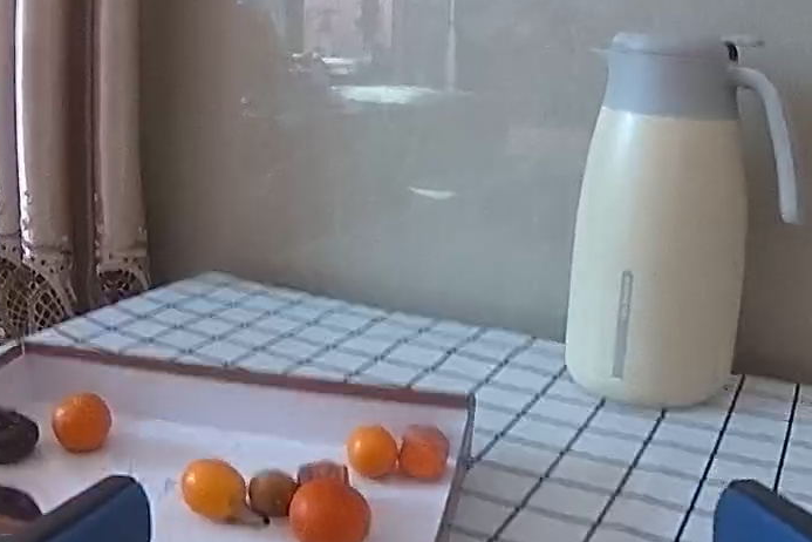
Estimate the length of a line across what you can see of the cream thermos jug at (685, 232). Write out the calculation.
True size ~ 26.5 cm
Endpoints: (663, 404), (710, 39)
Size in pixels = sqrt((710 - 663)**2 + (404 - 39)**2) = 368 px
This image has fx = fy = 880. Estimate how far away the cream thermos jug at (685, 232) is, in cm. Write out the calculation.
Distance = focal length * true size / size in pixels = 880 * 26.5 / 368 = 63.4 cm
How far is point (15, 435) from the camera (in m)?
0.498
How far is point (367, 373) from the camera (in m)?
0.686
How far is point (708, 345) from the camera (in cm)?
62.2
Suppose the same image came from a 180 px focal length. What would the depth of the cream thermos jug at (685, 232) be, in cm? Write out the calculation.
Distance = focal length * true size / size in pixels = 180 * 26.5 / 368 = 13.0 cm
